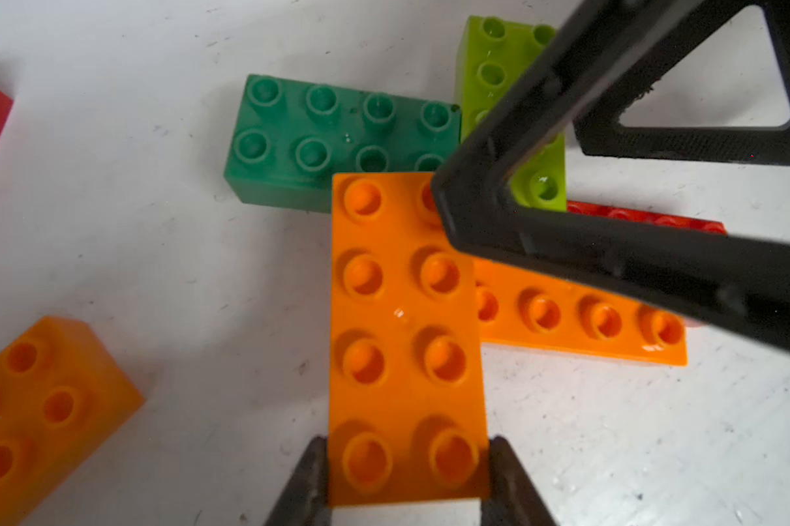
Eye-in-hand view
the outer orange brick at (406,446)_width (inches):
1.2
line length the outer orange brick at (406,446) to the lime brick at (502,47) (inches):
4.3
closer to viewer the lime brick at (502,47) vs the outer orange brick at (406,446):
outer orange brick
